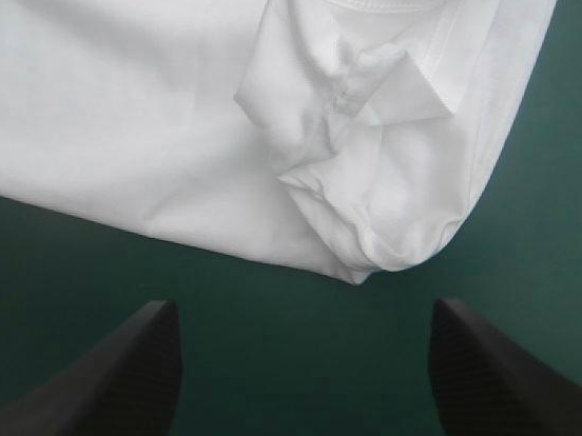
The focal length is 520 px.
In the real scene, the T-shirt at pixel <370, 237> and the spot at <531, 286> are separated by 76 mm, point to point.
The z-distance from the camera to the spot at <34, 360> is 281 mm.
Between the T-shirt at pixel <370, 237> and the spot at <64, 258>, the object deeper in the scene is the spot at <64, 258>.
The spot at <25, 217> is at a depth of 275 mm.
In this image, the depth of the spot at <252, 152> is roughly 239 mm.
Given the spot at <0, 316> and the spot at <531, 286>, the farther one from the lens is the spot at <0, 316>.
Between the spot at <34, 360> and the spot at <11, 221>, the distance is 74 mm.
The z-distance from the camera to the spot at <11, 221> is 277 mm.
